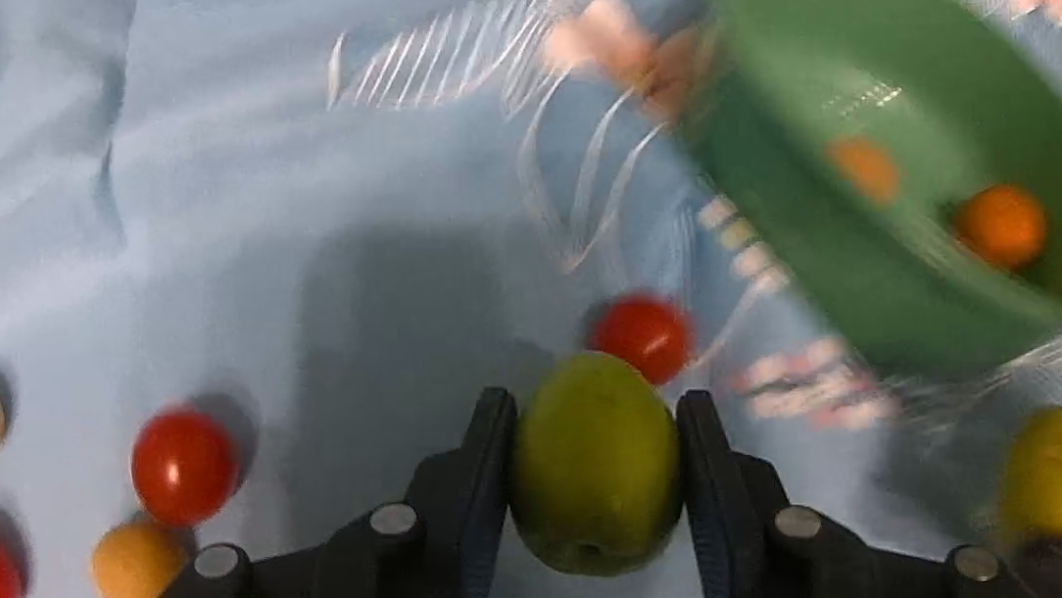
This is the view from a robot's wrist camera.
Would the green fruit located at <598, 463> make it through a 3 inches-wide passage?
Yes.

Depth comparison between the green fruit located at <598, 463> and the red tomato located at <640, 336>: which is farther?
The red tomato.

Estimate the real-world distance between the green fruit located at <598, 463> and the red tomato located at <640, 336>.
6.9 centimeters.

